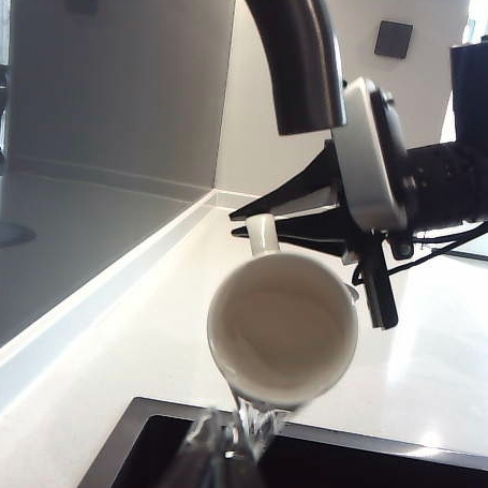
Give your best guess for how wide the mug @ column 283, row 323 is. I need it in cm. 8.7 centimetres
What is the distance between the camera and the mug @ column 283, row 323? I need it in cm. 29.3 centimetres
